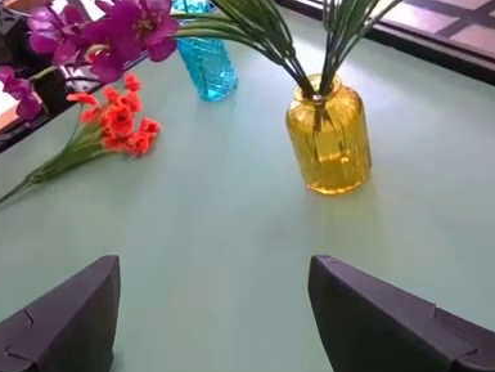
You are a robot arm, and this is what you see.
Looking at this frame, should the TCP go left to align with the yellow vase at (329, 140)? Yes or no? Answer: No
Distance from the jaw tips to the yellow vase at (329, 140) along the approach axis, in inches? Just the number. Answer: 9.0
